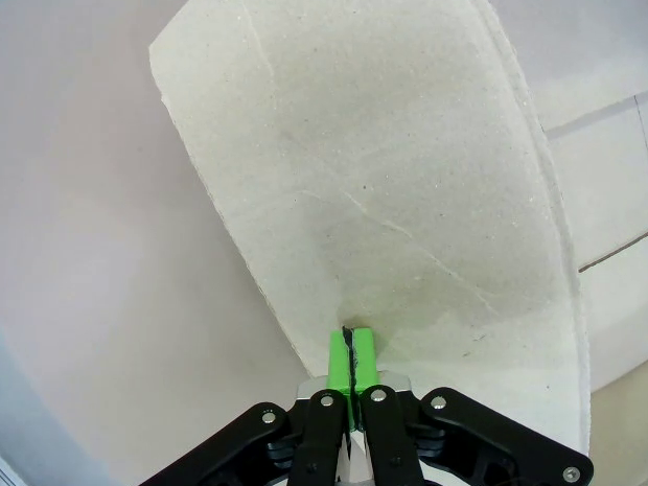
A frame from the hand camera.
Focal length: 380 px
**Question:** How far is the spot at x=416, y=58 from where the picture was taken? Measure in inches. No need to be exact.
**Answer:** Roughly 4 in

**Question:** How far into the scene is the spot at x=577, y=302, counting from the camera? Measure in inches. No need to be exact.
**Answer:** Roughly 4 in

**Question:** For this image, determine the depth of the spot at x=542, y=191. Measure in inches. No need to be exact.
**Answer:** Roughly 4 in

**Question:** Find the depth of the spot at x=384, y=261. Measure in inches. No need to be exact.
**Answer:** Roughly 5 in

**Question:** In this picture, how far from the camera is the spot at x=255, y=86? Measure in inches. No need to be exact.
**Answer:** Roughly 5 in

**Question:** Are the camera and the spot at x=361, y=41 separated by more than 9 in? Return a boolean.
**Answer:** False

